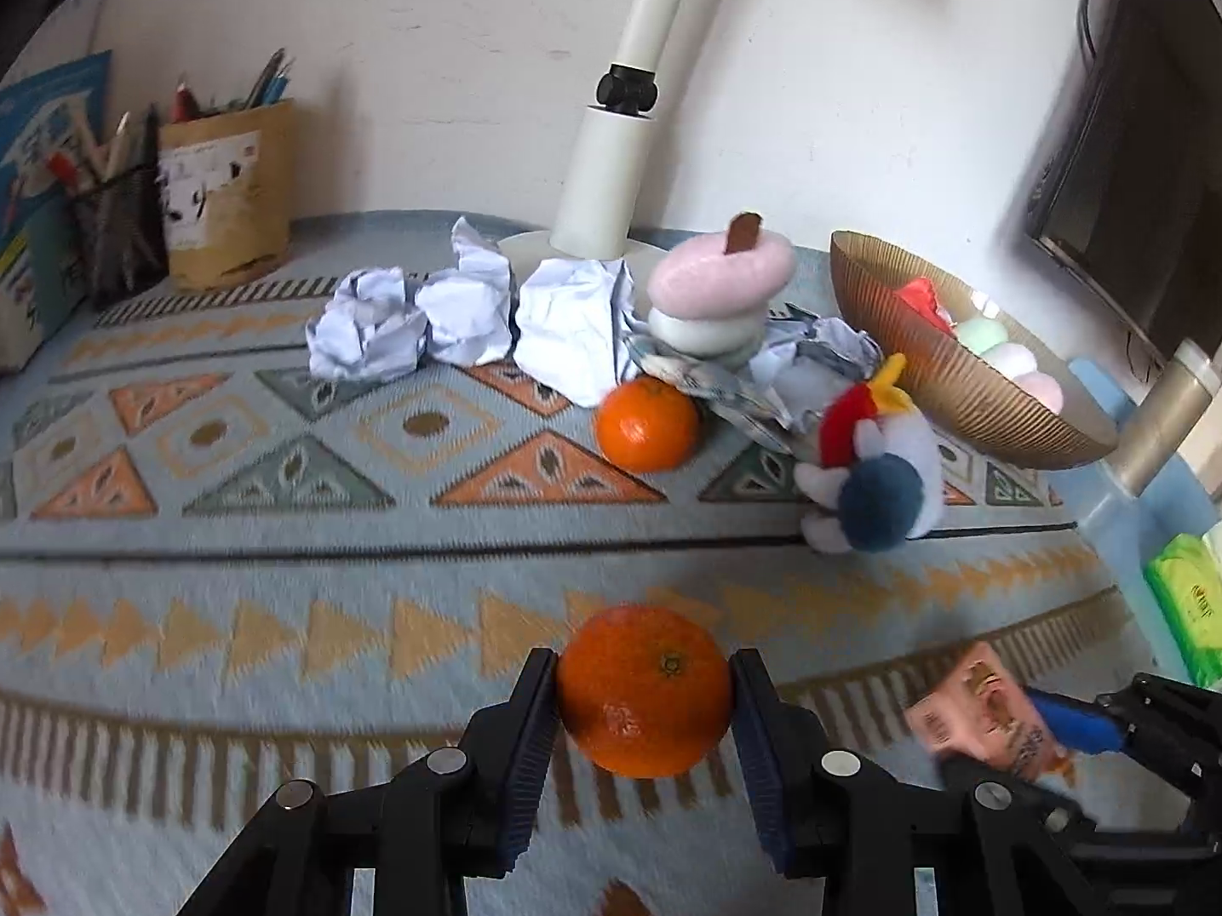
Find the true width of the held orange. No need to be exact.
0.04 m
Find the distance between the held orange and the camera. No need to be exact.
0.10 m
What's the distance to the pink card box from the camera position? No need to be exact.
0.14 m
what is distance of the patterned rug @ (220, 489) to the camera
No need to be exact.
0.15 m
